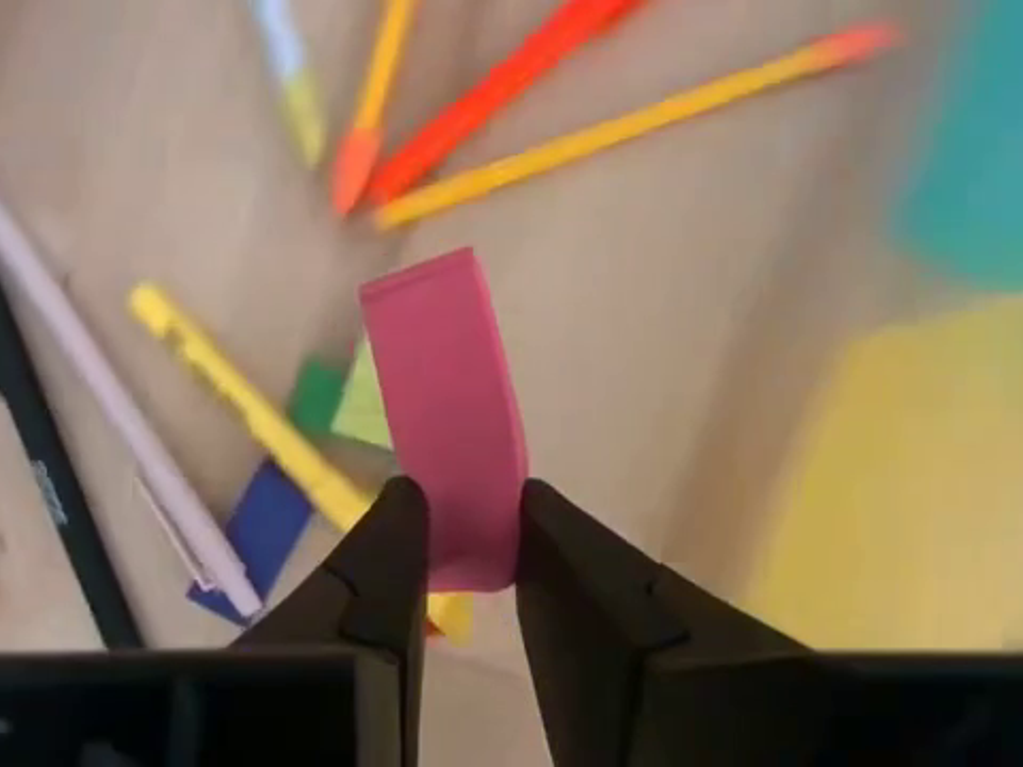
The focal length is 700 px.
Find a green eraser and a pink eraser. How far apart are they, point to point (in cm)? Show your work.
Green eraser: pixel (316, 401), depth ≈ 21.2 cm
Pink eraser: pixel (452, 414), depth ≈ 10.6 cm
Offset in the image plane ≈ 3.6 cm
Depth offset = 21.2 − 10.6 = 10.6 cm
Straight-line distance = √(offset in the image plane² + depth offset²) = √(3.6² + 10.6²) = 11.2 cm
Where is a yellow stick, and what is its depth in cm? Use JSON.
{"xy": [855, 43], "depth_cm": 23.2}
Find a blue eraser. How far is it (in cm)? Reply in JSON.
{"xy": [273, 512], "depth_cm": 21.0}
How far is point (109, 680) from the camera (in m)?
0.034
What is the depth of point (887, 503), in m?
0.238
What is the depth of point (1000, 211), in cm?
24.1
